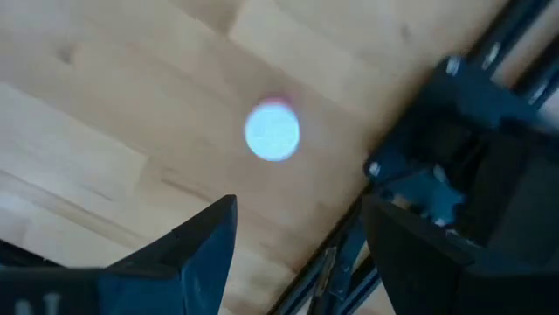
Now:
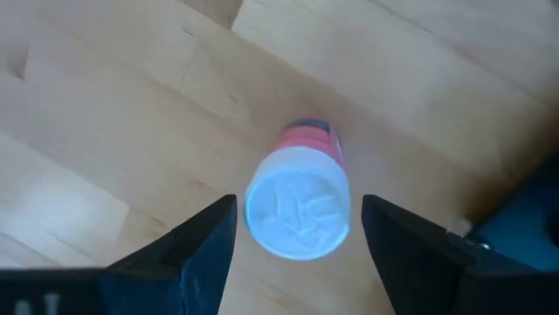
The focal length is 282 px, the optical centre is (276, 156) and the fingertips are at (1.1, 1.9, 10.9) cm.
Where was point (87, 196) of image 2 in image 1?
[113, 152]
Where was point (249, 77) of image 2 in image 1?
[238, 68]
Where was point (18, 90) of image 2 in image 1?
[66, 74]
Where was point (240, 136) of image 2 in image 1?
[230, 107]
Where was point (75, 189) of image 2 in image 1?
[104, 147]
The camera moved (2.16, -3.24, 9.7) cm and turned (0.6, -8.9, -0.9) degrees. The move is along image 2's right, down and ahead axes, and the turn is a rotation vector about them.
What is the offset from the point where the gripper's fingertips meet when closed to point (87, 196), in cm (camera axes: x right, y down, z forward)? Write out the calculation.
In image 1: (113, 152)
Lens distortion: small
Corrected for the turn = (113, 152) rotated by (-0.6, 8.9, 0.9) degrees = (167, 153)
Parallax in x = 167 - 87 = 80 px
Pixels from centre = 167 - 276 = -109 px
Depth = (focal length * move right - pixels from centre * move ahead) / parallax = (282 * 2.16 - (-109) * 9.7) / 80 = (609.12 - (-1057.3)) / 80 = 1666.42 / 80 = 20.8 cm
Right of the camera ~ -14.1 cm
Down from the camera ~ 3.0 cm
Offset = (right, down, depth) - fingertips = (-14.1, 3.0, 20.8) - (1.1, 1.9, 10.9) = (-15.2, 1.1, 9.9) cm
Is that point where the fingertips would close? no
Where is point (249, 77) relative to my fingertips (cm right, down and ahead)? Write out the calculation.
In image 1: (238, 68)
Lens distortion: small
Corrected for the turn = (238, 68) rotated by (-0.6, 8.9, 0.9) degrees = (283, 72)
Parallax in x = 283 - 249 = 34 px
Pixels from centre = 283 - 276 = 7 px
Depth = (focal length * move right - pixels from centre * move ahead) / parallax = (282 * 2.16 - 7 * 9.7) / 34 = (609.12 - 67.9) / 34 = 541.22 / 34 = 15.9 cm
Right of the camera = (x - centre x) * depth / focal length = (249 - 276) * 15.9 / 282 = -1.5 cm
Down from the camera = (y - centre y) * depth / focal length = (77 - 156) * 15.9 / 282 = -4.5 cm
Offset = (right, down, depth) - fingertips = (-1.5, -4.5, 15.9) - (1.1, 1.9, 10.9) = (-2.6, -6.4, 5.0) cm
Is that point where the fingertips would close? no
